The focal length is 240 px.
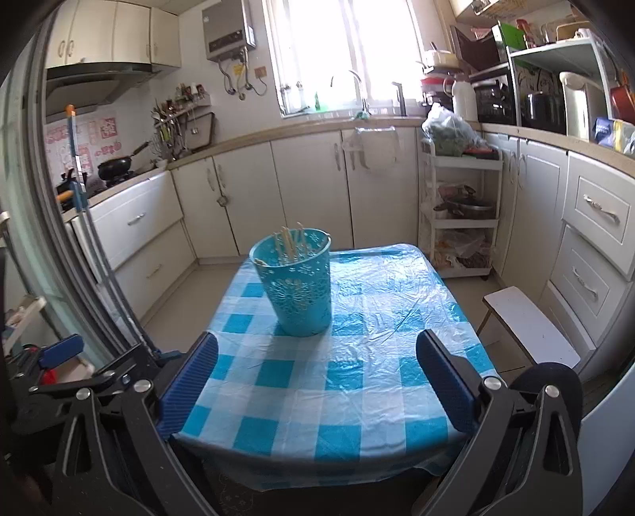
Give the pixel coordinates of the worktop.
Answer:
(357, 369)

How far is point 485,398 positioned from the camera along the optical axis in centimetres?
6.1

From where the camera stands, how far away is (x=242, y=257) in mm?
1564

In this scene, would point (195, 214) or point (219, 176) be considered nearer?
point (219, 176)

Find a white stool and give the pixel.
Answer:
(528, 322)

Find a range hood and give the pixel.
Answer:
(95, 79)

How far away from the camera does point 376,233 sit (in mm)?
1319

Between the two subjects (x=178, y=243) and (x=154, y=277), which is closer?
(x=154, y=277)

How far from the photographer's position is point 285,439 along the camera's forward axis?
25.6cm

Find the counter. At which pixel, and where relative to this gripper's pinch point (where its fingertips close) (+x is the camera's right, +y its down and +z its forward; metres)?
(277, 132), offset (-0.205, -0.719, 0.979)

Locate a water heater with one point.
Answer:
(227, 29)

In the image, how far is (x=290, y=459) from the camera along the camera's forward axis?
0.233m

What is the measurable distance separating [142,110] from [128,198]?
1.173 meters

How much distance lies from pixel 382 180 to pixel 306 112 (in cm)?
85.3

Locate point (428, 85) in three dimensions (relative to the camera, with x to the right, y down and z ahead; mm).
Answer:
(641, -1047, 1015)

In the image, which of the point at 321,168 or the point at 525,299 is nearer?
the point at 525,299

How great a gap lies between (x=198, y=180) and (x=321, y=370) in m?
1.372

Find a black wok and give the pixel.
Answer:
[115, 164]

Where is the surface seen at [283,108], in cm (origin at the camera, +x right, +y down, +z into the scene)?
(-24.6, -114.4, 149.9)

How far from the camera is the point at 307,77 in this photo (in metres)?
1.368

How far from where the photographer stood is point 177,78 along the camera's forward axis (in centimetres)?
132.0

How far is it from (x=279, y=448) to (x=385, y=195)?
1.187 m

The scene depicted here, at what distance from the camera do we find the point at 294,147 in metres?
1.137
